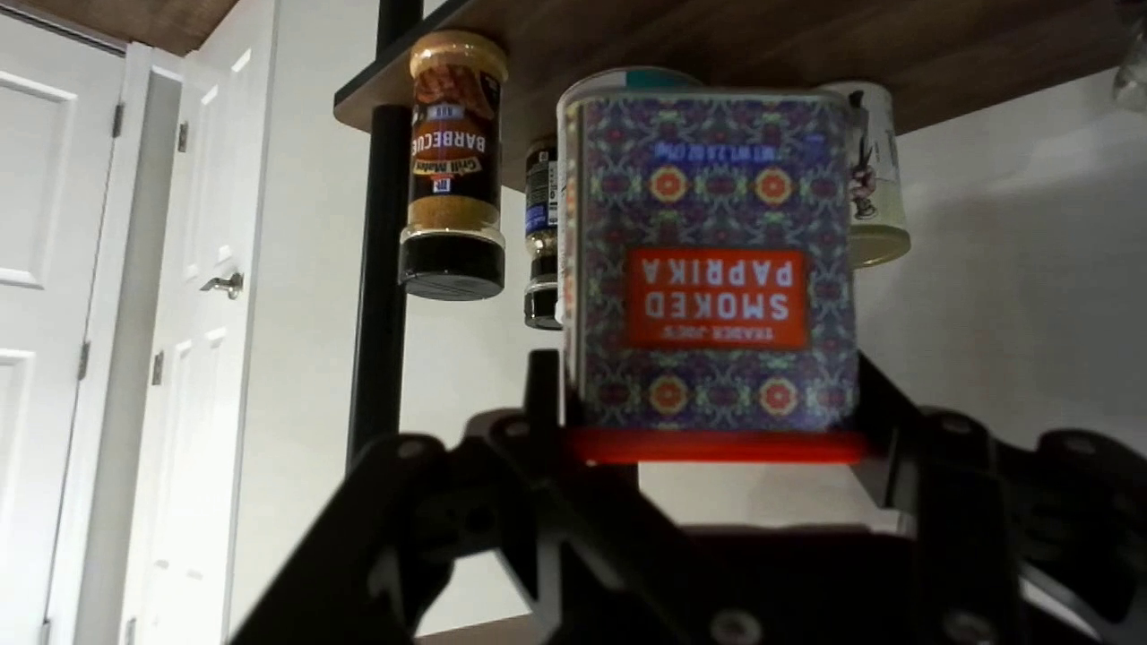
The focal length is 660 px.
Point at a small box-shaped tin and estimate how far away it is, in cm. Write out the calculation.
Location: (713, 210)
Edge pixels: (709, 90), (709, 430)
Size in pixels = 430 - 90 = 340 px
True size ≈ 7.2 cm
Depth = focal length × true size / size in pixels = 660 × 7.2 / 340 = 14.0 cm
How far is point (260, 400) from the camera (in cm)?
144.4
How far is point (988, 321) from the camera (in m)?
0.507
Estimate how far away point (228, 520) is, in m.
1.467
